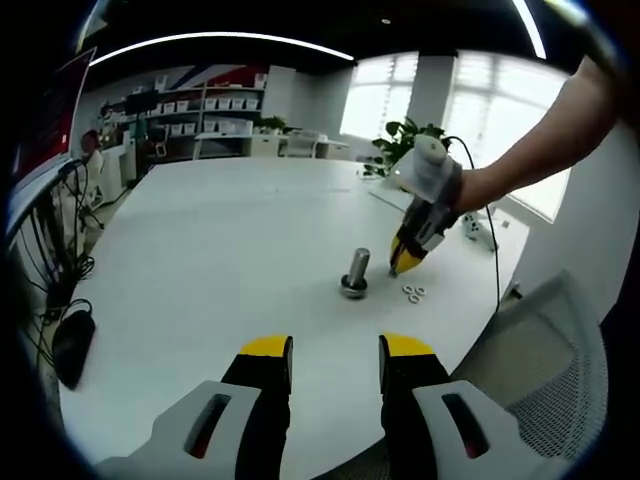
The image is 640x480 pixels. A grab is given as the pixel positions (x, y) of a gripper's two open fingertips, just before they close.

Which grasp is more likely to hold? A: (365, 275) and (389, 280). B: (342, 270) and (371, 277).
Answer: B

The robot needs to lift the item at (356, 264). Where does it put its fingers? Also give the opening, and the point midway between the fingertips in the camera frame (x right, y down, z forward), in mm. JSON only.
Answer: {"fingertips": [[335, 273], [378, 273]], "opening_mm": 59, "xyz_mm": [33, 38, 267]}

